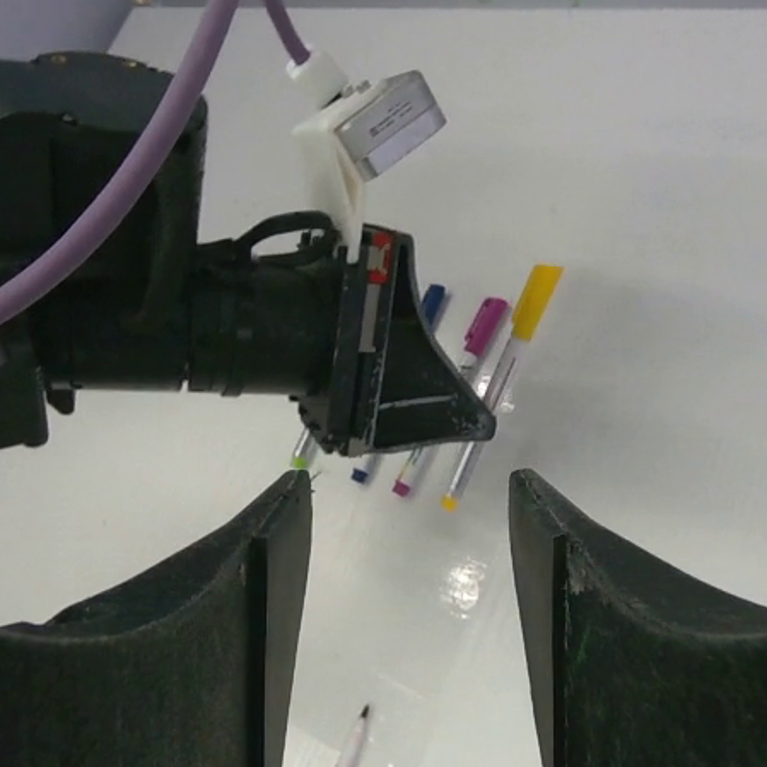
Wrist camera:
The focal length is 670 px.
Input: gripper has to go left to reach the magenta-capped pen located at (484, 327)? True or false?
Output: false
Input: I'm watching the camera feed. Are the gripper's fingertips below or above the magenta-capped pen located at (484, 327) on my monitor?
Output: below
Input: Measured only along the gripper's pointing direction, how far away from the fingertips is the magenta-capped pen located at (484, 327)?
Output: 22.8 cm
